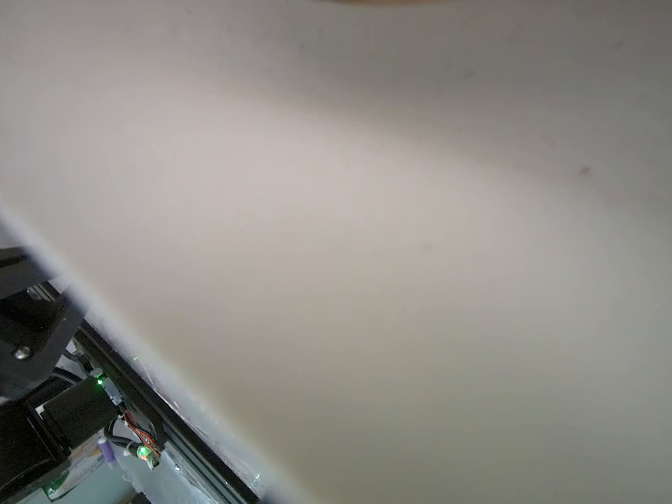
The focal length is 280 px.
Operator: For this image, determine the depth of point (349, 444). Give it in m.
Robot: About 0.138 m.
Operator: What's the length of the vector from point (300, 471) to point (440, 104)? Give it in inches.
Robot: About 3.4 in.
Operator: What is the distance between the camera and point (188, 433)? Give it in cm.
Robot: Roughly 31.3 cm from the viewpoint.
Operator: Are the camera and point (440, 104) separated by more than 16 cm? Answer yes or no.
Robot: no
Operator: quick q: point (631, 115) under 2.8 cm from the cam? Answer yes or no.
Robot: no
